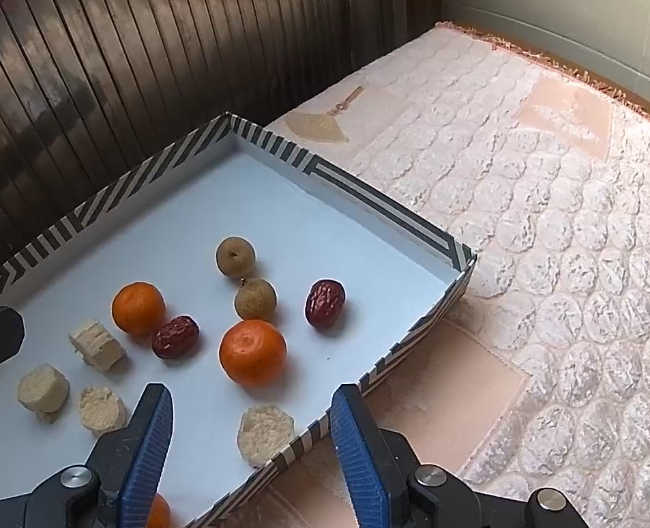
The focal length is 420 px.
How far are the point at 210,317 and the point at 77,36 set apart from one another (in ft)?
0.907

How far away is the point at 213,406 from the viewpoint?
206mm

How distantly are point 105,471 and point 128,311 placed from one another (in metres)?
0.165

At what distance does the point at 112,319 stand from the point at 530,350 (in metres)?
0.257

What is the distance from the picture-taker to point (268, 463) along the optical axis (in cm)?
15.4

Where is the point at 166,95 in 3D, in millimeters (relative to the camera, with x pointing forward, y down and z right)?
(392, -179, -158)

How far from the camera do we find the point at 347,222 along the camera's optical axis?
0.283 metres

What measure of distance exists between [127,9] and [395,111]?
26.7cm

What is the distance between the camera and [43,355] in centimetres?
22.5

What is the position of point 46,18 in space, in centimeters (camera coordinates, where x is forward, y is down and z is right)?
(24.8, -21.3, -21.7)

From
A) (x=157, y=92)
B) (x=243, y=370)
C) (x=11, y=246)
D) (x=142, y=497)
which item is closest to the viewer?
(x=142, y=497)

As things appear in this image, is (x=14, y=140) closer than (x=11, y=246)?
Yes

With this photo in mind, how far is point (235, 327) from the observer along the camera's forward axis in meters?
0.207

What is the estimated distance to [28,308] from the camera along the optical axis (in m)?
0.249

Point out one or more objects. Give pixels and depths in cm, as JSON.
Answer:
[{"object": "quilted pink cover", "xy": [581, 282], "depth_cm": 24.7}]

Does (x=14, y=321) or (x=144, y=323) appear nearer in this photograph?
(x=14, y=321)

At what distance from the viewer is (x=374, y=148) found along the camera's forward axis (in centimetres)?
33.6

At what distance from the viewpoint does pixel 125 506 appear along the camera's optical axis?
0.061m
